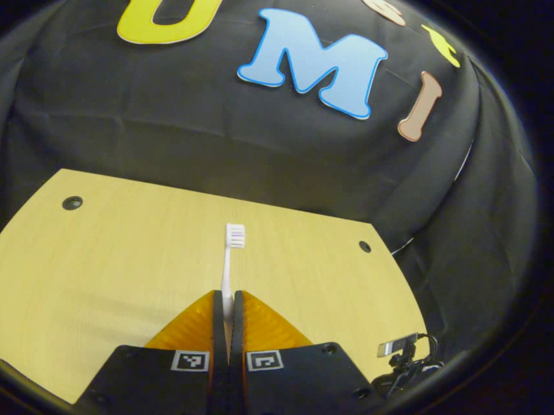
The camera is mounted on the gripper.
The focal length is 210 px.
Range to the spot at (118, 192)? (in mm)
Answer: 456 millimetres
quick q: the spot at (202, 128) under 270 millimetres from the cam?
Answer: No
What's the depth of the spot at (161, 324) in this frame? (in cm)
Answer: 25.8 centimetres
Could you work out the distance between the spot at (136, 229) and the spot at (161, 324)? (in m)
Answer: 0.258 metres
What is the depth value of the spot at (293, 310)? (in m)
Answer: 0.393 metres
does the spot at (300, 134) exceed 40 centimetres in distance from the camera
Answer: Yes
